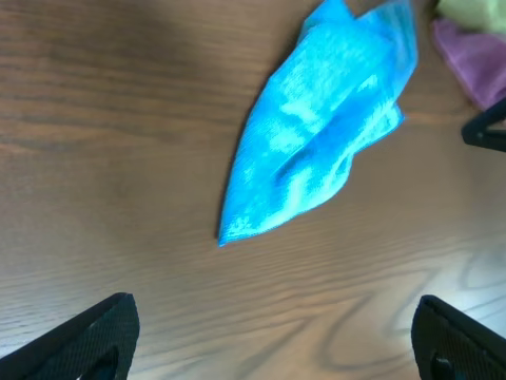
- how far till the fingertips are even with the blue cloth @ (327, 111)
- Approx. 26.9 cm
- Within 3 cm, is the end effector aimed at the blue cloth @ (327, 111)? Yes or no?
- No
